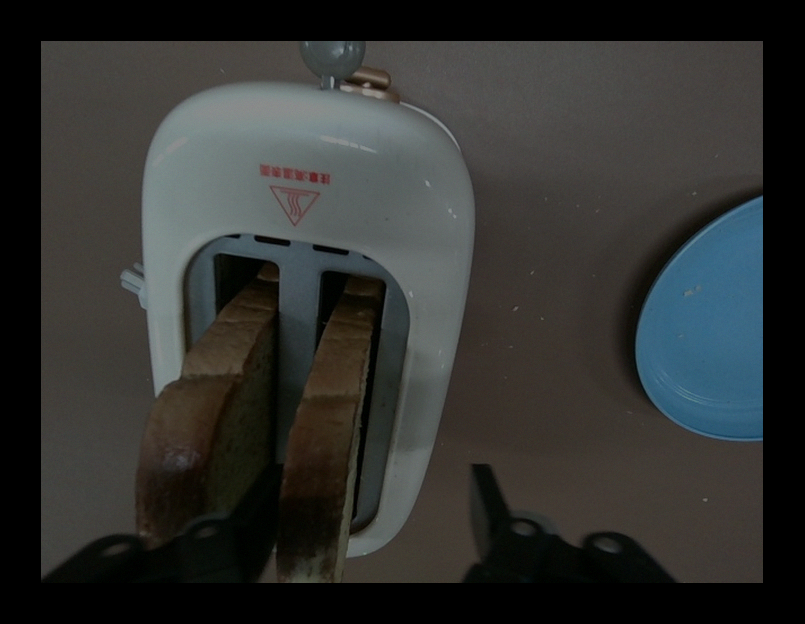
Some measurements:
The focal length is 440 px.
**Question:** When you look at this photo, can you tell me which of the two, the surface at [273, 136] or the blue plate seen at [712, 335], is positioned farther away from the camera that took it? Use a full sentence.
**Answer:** Of the pair the surface at [273, 136] and the blue plate seen at [712, 335], the one farther out is the blue plate seen at [712, 335].

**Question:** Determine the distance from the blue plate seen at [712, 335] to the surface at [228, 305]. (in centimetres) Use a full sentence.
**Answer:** Measured point to point, the blue plate seen at [712, 335] and the surface at [228, 305] are 33.9 centimetres apart.

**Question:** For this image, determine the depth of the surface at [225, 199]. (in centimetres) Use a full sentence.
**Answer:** From where the picture was taken, the surface at [225, 199] is about 15.0 centimetres away.

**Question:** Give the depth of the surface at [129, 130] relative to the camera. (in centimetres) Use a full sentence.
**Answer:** Seen from the camera, the surface at [129, 130] lies at a depth of 29.7 centimetres.

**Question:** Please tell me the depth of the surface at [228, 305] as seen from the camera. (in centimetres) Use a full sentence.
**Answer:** The depth of the surface at [228, 305] is 17.0 centimetres.

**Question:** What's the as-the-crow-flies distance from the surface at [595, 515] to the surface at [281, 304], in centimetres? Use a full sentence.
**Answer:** The real-world distance between the surface at [595, 515] and the surface at [281, 304] is approximately 39.0 centimetres.

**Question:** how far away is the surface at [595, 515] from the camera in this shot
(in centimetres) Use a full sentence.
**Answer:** Seen from the camera, the surface at [595, 515] lies at a depth of 41.7 centimetres.

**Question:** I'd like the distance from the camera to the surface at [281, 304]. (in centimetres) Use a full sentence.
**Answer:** The surface at [281, 304] lies at roughly 17.1 centimetres from the camera.

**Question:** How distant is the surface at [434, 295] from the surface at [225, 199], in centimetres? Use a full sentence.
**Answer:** In the real scene, the surface at [225, 199] and the surface at [434, 295] are separated by 8.1 centimetres, point to point.

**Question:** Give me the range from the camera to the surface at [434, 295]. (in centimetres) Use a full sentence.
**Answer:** The estimated depth of the surface at [434, 295] from the camera is 16.5 centimetres.

